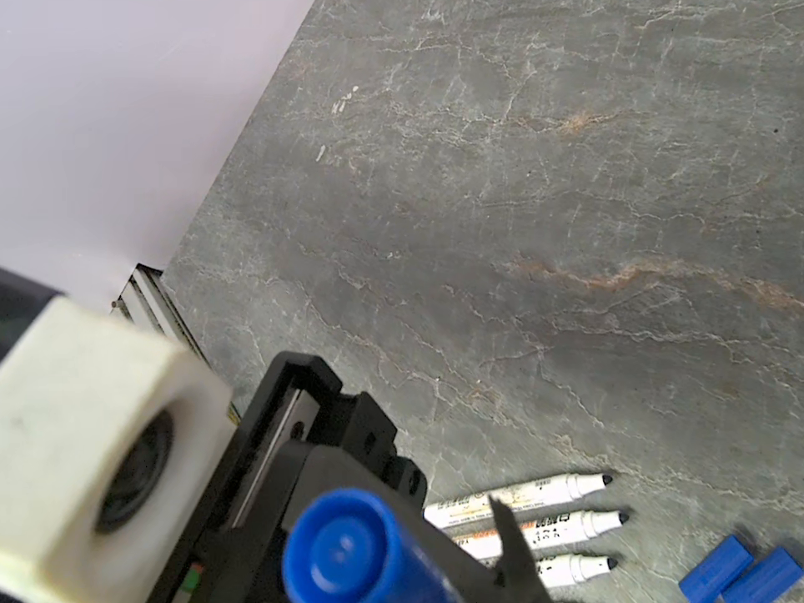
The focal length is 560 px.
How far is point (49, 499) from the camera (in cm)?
6.5
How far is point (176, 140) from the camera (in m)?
0.663
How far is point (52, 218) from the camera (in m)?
0.629
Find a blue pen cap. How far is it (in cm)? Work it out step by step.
Position in the image: (731, 556)
Edges: (688, 600), (742, 545)
Span in pixels = sqrt((742 - 688)^2 + (600 - 545)^2) = 77 px
True span ≈ 3.4 cm
Depth = focal length * true span / span in pixels = 560 * 3.4 / 77 = 24.7 cm
